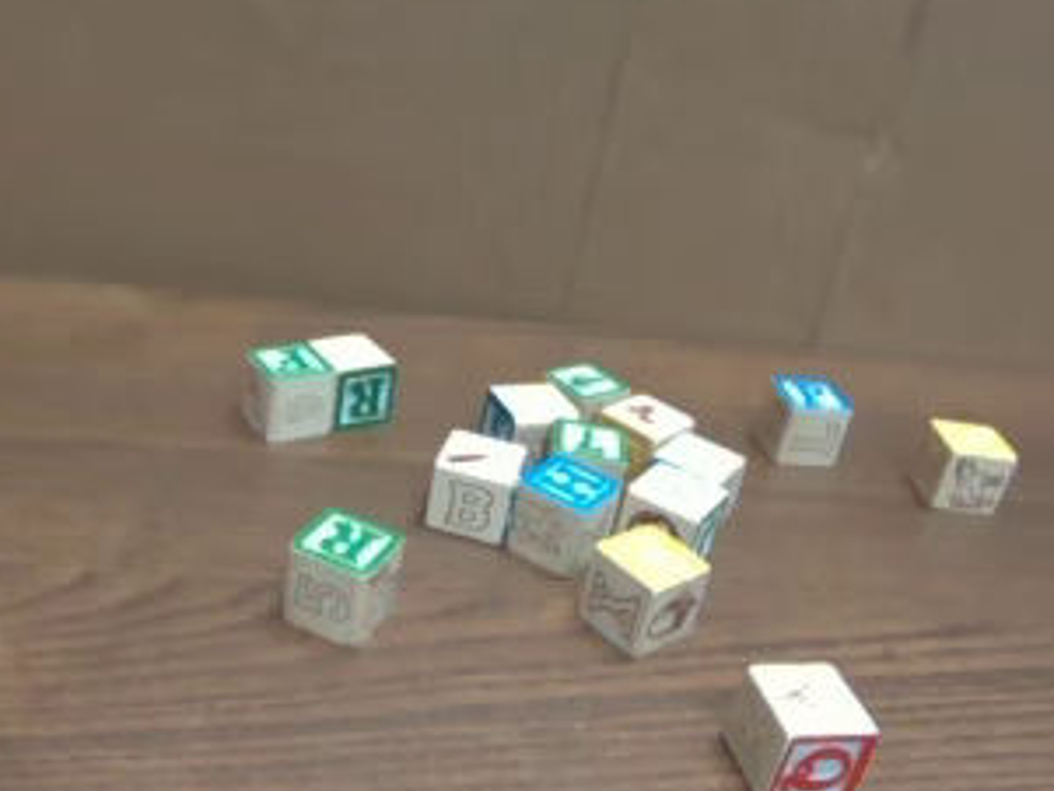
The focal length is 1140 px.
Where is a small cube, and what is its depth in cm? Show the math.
Position in the image: (642, 593)
Endpoints: (592, 554), (692, 625)
Size in the image = sqrt((692 - 592)**2 + (625 - 554)**2) = 123 px
True size ~ 4.3 cm
Depth = focal length * true size / size in the image = 1140 * 4.3 / 123 = 39.9 cm
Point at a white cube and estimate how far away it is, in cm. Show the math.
Position in the image: (481, 463)
Endpoints: (459, 535), (487, 437)
Size in the image = sqrt((487 - 459)**2 + (535 - 437)**2) = 102 px
True size ~ 3.9 cm
Depth = focal length * true size / size in the image = 1140 * 3.9 / 102 = 43.6 cm
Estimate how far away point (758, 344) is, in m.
0.655
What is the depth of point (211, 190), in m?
0.600
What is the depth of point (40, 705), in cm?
33.6
